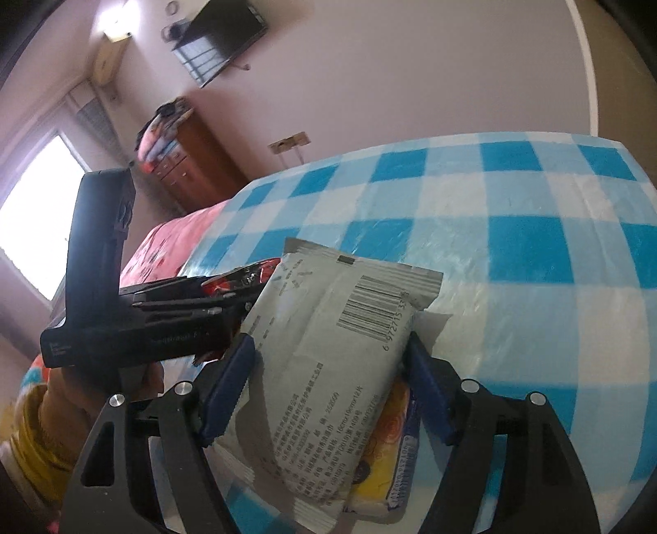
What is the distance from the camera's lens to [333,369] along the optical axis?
0.101m

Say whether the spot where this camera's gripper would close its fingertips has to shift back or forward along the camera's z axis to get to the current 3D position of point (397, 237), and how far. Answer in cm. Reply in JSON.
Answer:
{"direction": "forward", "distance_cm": 6.0}

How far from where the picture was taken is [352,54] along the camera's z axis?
2.902ft

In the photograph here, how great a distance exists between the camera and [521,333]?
10.4cm

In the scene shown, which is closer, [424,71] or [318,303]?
[318,303]

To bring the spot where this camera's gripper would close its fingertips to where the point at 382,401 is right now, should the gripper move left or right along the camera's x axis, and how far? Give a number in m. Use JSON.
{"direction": "right", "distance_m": 0.021}

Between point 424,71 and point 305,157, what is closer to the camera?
point 424,71

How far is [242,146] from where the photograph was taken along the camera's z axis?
5.714ft

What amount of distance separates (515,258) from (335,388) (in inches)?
5.21

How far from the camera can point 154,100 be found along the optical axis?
1.511 meters

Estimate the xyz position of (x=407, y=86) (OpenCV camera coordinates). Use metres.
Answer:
(0.373, -0.894, 0.934)

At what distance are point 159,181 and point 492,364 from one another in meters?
2.960

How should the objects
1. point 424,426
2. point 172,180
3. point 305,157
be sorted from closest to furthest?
point 424,426, point 305,157, point 172,180

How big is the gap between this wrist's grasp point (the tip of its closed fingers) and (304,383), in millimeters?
34

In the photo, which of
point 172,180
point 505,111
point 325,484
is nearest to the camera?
point 325,484

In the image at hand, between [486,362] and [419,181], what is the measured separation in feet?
0.563

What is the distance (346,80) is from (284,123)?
21.56 inches

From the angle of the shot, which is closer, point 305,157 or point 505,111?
point 505,111

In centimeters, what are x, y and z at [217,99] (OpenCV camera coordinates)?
(-82.1, -125.1, 138.7)

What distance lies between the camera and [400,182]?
230mm

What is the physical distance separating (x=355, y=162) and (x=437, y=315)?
0.232 metres

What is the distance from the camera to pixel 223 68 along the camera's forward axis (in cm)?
109.0

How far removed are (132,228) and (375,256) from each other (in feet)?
9.622

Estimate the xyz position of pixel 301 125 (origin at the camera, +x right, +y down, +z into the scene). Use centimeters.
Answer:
(-17.9, -92.2, 140.3)

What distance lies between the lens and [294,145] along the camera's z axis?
1.567 m

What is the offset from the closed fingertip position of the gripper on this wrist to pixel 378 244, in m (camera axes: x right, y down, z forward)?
(0.037, -0.058, 0.066)

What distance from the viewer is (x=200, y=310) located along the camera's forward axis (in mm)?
116
